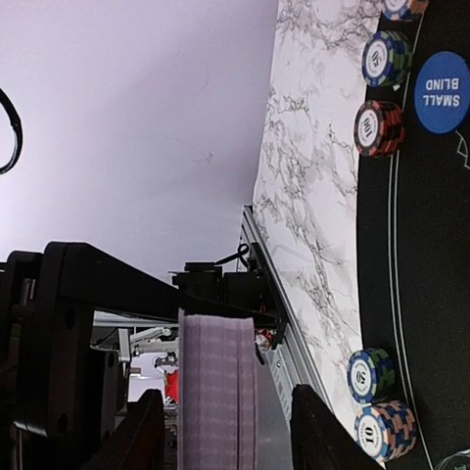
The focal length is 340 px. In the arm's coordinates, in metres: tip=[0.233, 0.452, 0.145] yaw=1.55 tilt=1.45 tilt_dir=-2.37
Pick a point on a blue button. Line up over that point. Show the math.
Blue button: at (445, 83)
Going straight down, the gripper lands at: (228, 403)
Gap right in the image ≈ 0.011 m
Gap up in the image ≈ 0.143 m
Image right, in the arm's axes = (cos(yaw), sin(yaw)) = (cos(1.55), sin(1.55)) = (0.021, 1.000)
Image up, in the arm's axes = (-sin(yaw), cos(yaw)) = (-1.000, 0.021)
Move = gap right · image right + gap up · image up = 0.011 · (0.021, 1.000) + 0.143 · (-1.000, 0.021) = (-0.143, 0.014) m
New position = tip + move = (0.233, 0.452) + (-0.143, 0.014) = (0.090, 0.466) m
Distance to move = √((-0.143)² + 0.014²) = 0.144 m
Lined up to begin with (within 0.02 m)? 0.144 ≥ 0.02, so no
